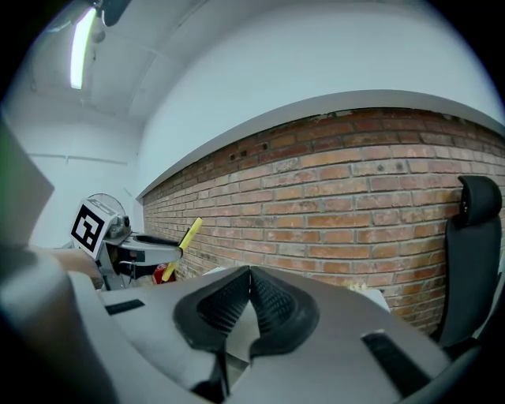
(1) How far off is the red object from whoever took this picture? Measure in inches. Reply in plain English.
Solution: The range from the camera to the red object is 34.7 inches.
